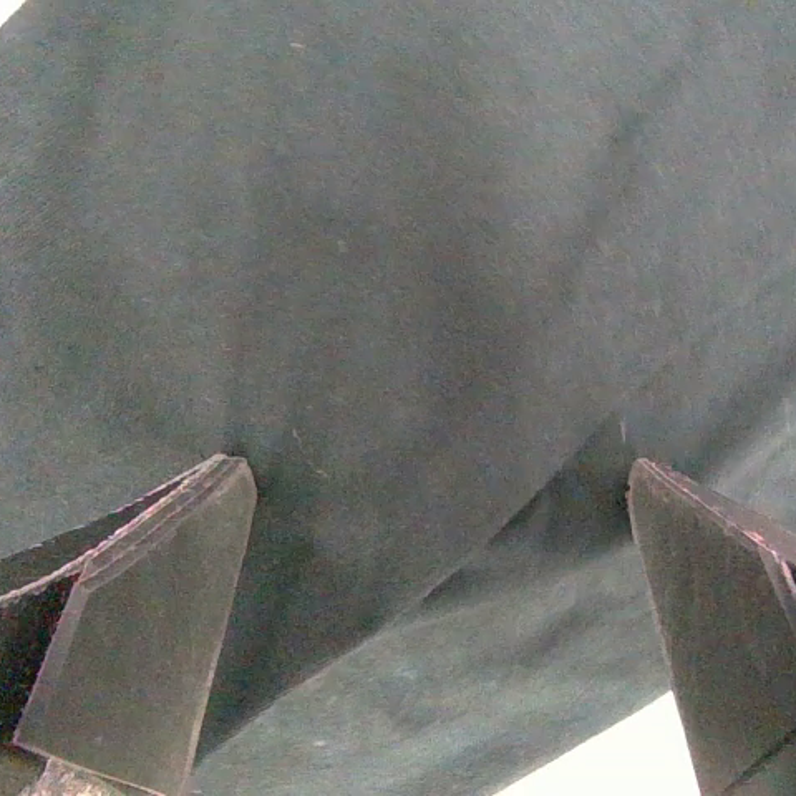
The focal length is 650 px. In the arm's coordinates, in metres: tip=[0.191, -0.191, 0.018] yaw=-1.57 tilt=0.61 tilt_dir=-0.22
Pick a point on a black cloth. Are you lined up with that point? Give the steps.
Black cloth: pixel (407, 256)
Where the gripper would land if lowered straight down: (439, 481)
Offset right in the image ≈ -0.006 m
Offset up in the image ≈ 0.050 m
Image right, in the arm's axes = (cos(yaw), sin(yaw)) = (cos(-1.57), sin(-1.57)) = (0.001, -1.000)
Image up, in the arm's axes = (-sin(yaw), cos(yaw)) = (1.000, 0.001)
Move = offset right · image right + offset up · image up = -0.006 · (0.001, -1.000) + 0.050 · (1.000, 0.001) = (0.050, 0.006) m
Goal = tip + move = (0.191, -0.191) + (0.050, 0.006) = (0.241, -0.185) m
Distance to move = √(0.050² + 0.006²) = 0.050 m
Lined up (within 0.02 m)? 0.050 ≥ 0.02, so no
